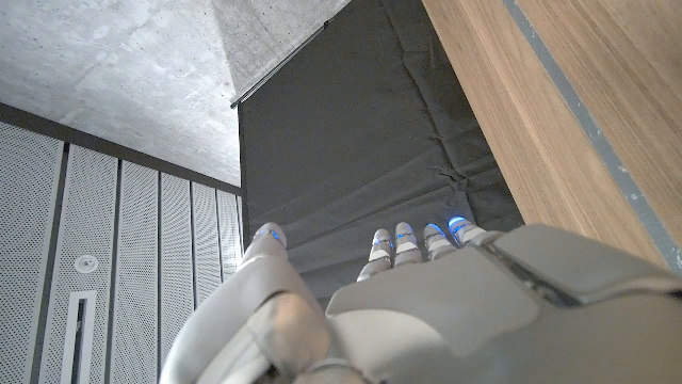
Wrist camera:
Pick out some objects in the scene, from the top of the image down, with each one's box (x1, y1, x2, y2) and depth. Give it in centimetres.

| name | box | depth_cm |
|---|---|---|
| wooden panel | [423, 0, 667, 268] | 30.3 |
| black fabric curtain | [240, 0, 523, 305] | 73.9 |

